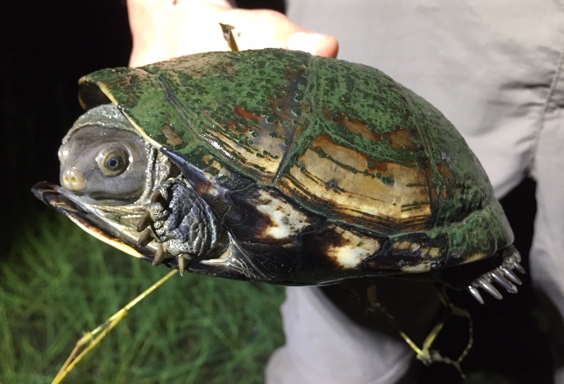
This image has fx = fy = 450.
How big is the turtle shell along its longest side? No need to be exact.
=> 17 cm
